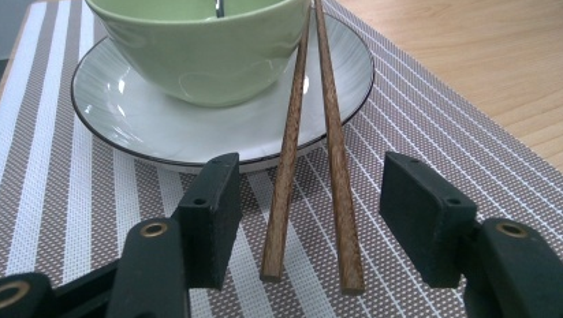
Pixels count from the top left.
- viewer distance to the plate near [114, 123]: 0.166 m
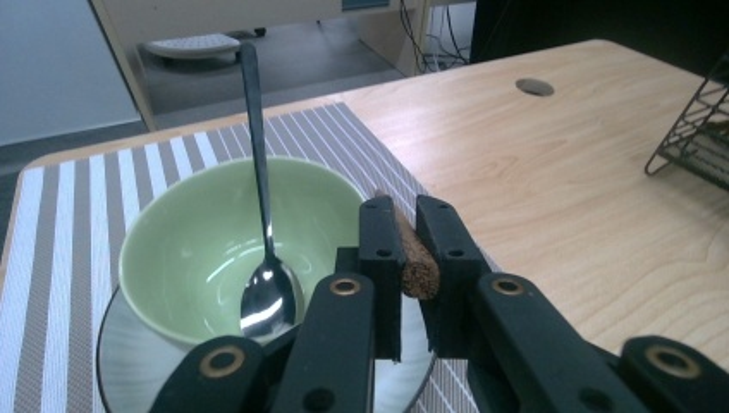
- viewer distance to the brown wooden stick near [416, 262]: 0.082 m
